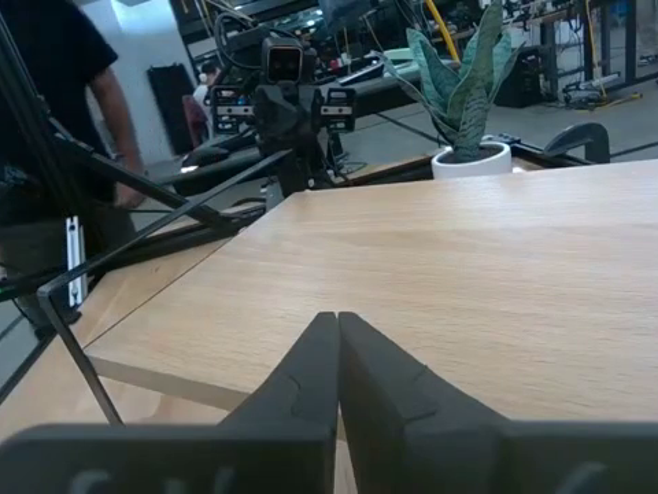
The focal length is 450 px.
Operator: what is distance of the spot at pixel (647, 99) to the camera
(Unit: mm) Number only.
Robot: 4001
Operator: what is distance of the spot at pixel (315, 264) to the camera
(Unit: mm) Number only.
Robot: 210
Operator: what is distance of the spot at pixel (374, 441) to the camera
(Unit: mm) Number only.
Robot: 76
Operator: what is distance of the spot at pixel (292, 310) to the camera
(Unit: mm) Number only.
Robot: 179
